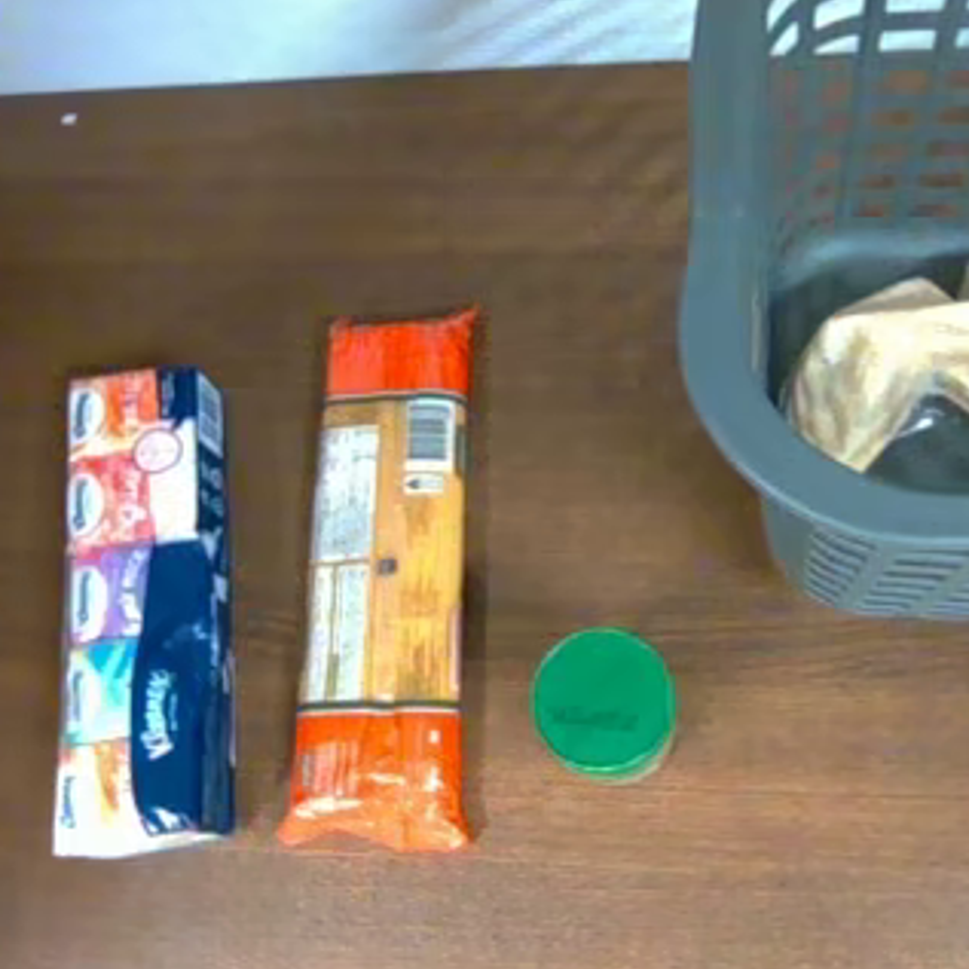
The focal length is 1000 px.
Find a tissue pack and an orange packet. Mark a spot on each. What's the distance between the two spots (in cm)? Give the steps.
Tissue pack: pixel (148, 612), depth ≈ 52.1 cm
Orange packet: pixel (383, 622), depth ≈ 53.1 cm
Difference across the image ≈ 12.2 cm
Depth difference = 53.1 - 52.1 = 1.0 cm
Straight-line distance = √(difference across the image² + depth difference²) = √(12.2² + 1.0²) = 12.2 cm
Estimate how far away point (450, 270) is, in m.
0.636
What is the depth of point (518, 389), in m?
0.602
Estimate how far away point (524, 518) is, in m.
0.575
